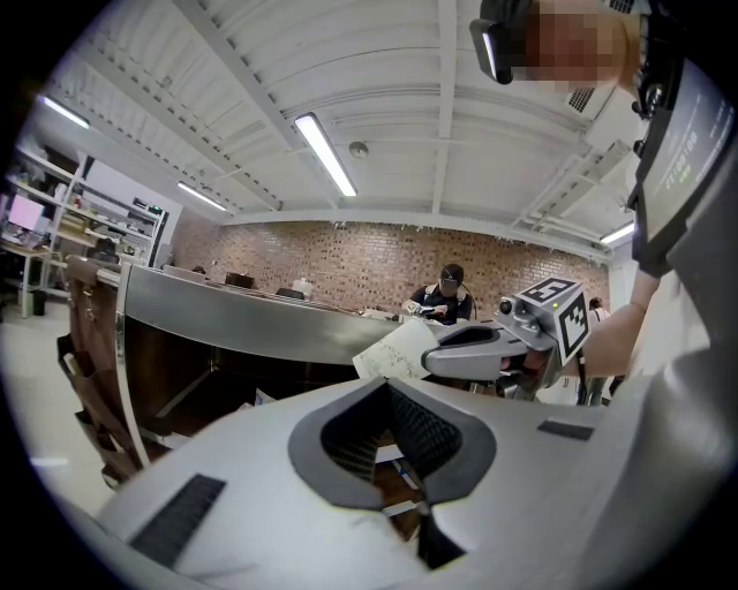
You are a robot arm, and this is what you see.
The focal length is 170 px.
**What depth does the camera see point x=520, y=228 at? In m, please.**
Roughly 1.979 meters from the viewpoint.

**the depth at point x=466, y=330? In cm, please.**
About 19.1 centimeters.

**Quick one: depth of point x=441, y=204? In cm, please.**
Point x=441, y=204 sits about 230.9 centimeters away.

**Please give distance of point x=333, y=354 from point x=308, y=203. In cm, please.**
It comes to 323.5 centimeters.

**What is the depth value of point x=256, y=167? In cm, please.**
Roughly 196.4 centimeters from the viewpoint.

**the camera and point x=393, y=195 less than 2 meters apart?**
No

